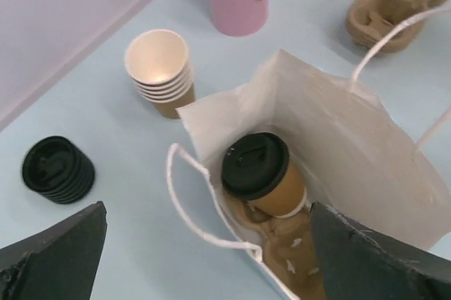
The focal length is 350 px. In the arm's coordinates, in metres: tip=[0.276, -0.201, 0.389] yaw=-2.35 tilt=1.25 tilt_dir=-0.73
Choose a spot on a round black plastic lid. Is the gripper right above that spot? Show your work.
Round black plastic lid: at (256, 162)
Spot straight below the gripper: (246, 273)
Offset right in the picture: about 0.023 m
Offset up in the picture: about 0.111 m
Picture right, in the arm's axes = (cos(yaw), sin(yaw)) = (cos(-2.35), sin(-2.35)) = (-0.703, -0.711)
Picture up, in the arm's axes = (-sin(yaw), cos(yaw)) = (0.711, -0.703)
Move = offset right * picture right + offset up * picture up = 0.023 * (-0.703, -0.711) + 0.111 * (0.711, -0.703) = (0.063, -0.094) m
Goal = tip + move = (0.276, -0.201) + (0.063, -0.094) = (0.339, -0.295) m
Distance to move = sqrt(0.063^2 + (-0.094)^2) = 0.113 m
Lined up (within 0.02 m)? 0.113 >= 0.02, so no
